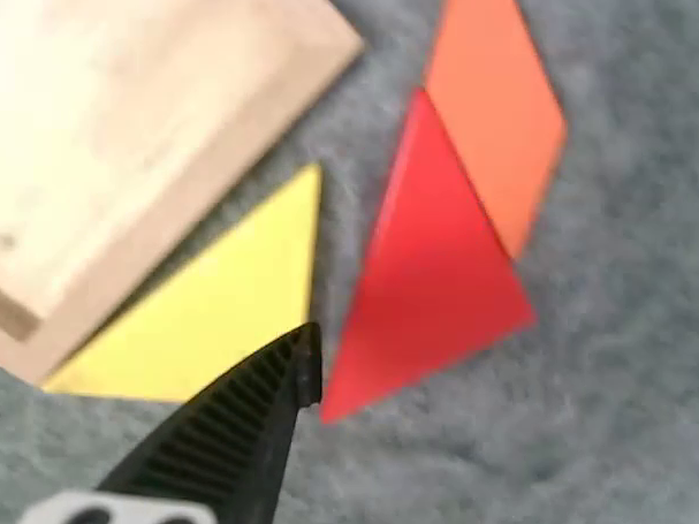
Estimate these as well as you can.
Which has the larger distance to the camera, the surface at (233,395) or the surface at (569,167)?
The surface at (569,167).
